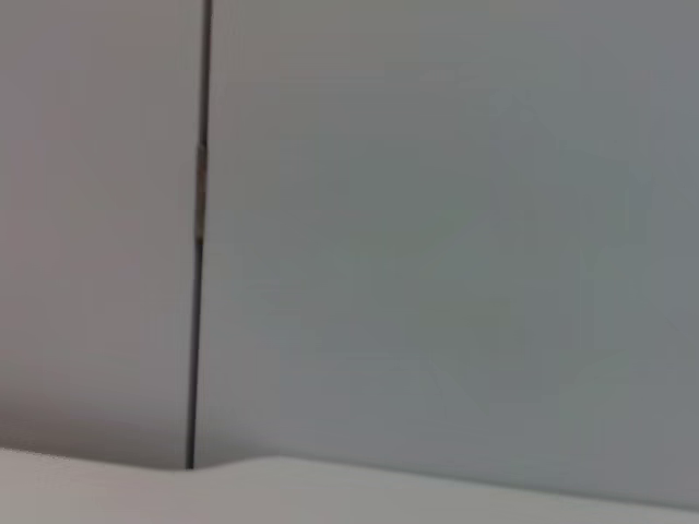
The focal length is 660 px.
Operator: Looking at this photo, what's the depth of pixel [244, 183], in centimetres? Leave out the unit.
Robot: 31.1
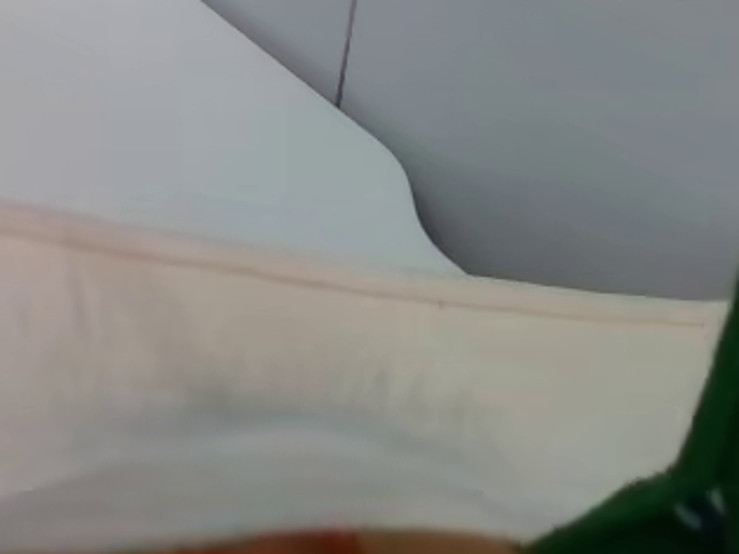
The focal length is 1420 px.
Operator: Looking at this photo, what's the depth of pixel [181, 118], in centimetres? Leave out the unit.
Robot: 50.7
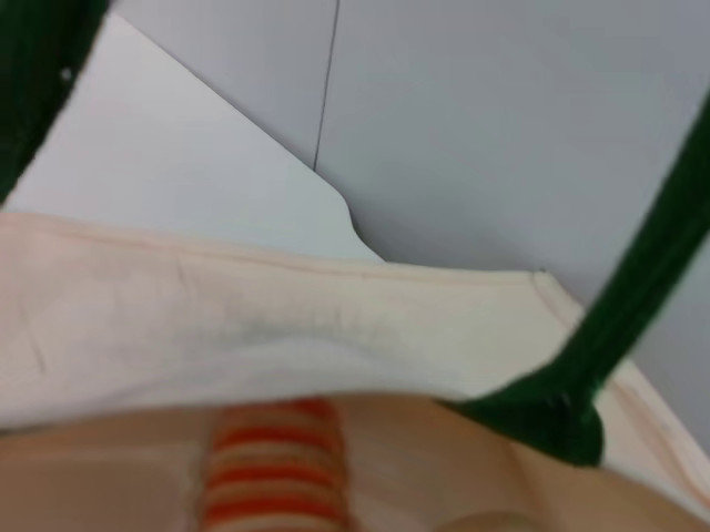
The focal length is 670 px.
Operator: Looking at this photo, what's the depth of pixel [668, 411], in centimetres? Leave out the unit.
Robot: 35.9
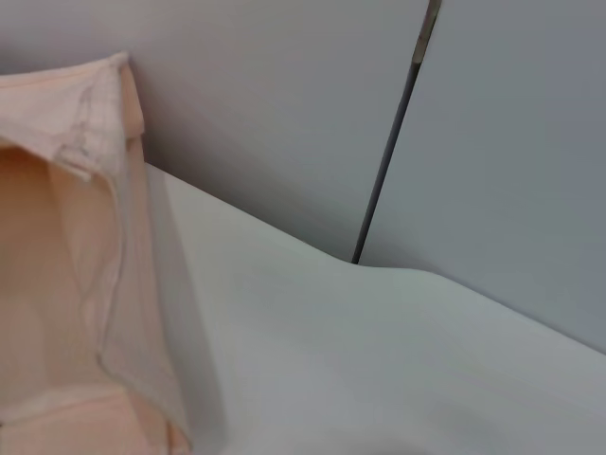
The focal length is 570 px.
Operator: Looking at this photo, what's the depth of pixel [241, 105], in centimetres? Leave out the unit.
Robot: 34.2
